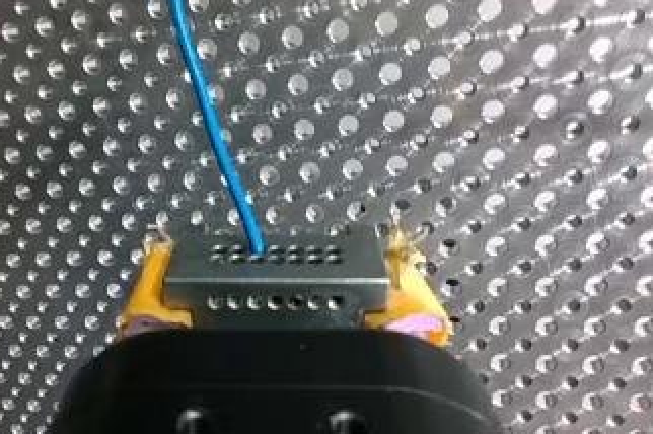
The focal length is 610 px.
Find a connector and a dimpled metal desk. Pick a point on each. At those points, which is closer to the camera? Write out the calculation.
Connector: at (272, 288), depth ≈ 12.3 cm
Dimpled metal desk: at (503, 132), depth ≈ 25.5 cm
Depths: 12.3 < 25.5
Closer: connector
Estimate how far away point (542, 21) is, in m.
0.237
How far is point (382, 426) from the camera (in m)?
0.075
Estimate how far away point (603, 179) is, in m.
0.251
